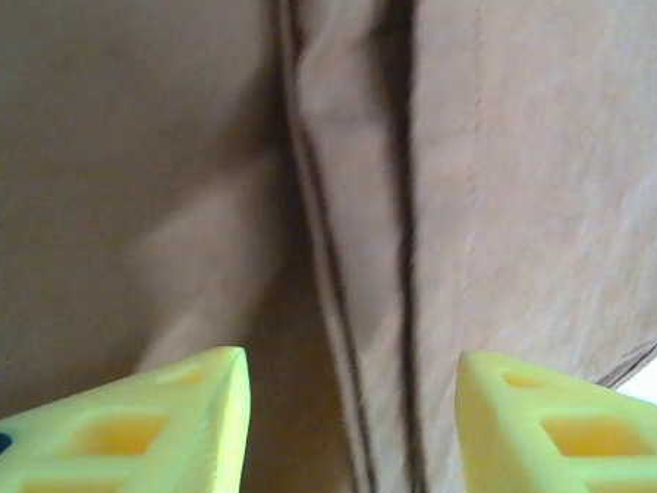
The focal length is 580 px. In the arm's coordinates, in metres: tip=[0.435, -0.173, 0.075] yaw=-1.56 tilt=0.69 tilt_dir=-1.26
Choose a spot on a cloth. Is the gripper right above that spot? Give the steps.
Cloth: pixel (120, 118)
Going straight down, the gripper lands at: (250, 296)
Gap right in the image ≈ -0.024 m
Gap up in the image ≈ 0.040 m
Image right, in the arm's axes = (cos(yaw), sin(yaw)) = (cos(-1.56), sin(-1.56)) = (0.011, -1.000)
Image up, in the arm's axes = (-sin(yaw), cos(yaw)) = (1.000, 0.011)
Move = gap right · image right + gap up · image up = -0.024 · (0.011, -1.000) + 0.040 · (1.000, 0.011) = (0.040, 0.024) m
New position = tip + move = (0.435, -0.173) + (0.040, 0.024) = (0.475, -0.149) m
Distance to move = √(0.040² + 0.024²) = 0.047 m
Lined up (within 0.02 m)? 0.047 ≥ 0.02, so no
